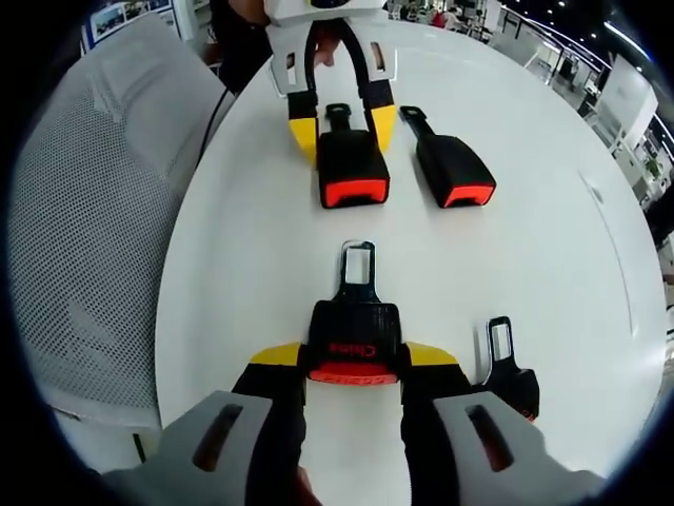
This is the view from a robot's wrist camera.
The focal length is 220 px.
What is the distance between the camera and the spot at [368, 348]? Use a full sentence.
Answer: Measured from the camera, the spot at [368, 348] is 11 centimeters away.
Which is the more faraway one, the spot at [199, 163] or the spot at [175, 297]? Use a full sentence.
Answer: Looking at the spot at [199, 163] and the spot at [175, 297], the one further back is the spot at [199, 163].
Give me the range from the camera to the spot at [399, 334]. Use a full sentence.
Answer: Along the camera's viewing axis, the spot at [399, 334] is 11 centimeters out.
Camera distance of the spot at [466, 272]? Use a full sentence.
Answer: The estimated depth of the spot at [466, 272] from the camera is 15 centimeters.
How far from the camera would you say the spot at [424, 208] is? Use a full sentence.
Answer: Relative to the camera, the spot at [424, 208] sits at a depth of 17 centimeters.
